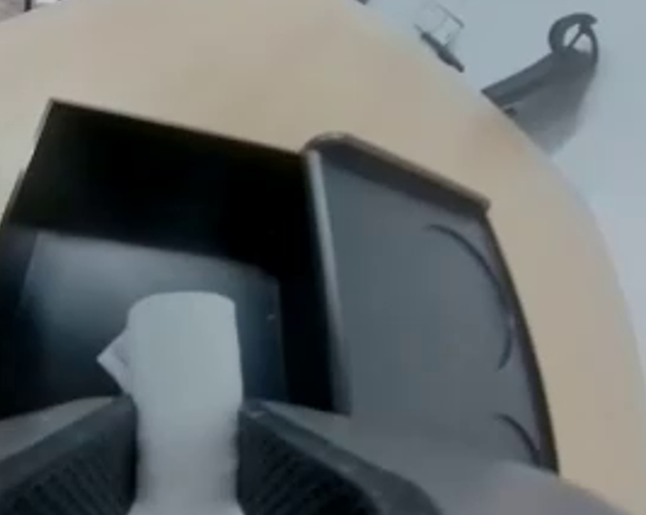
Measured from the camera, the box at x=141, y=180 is 0.165 metres away.
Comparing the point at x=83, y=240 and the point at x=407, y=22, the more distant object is the point at x=407, y=22.
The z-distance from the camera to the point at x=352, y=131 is 0.369 metres.
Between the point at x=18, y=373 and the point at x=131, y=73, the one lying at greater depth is the point at x=131, y=73.
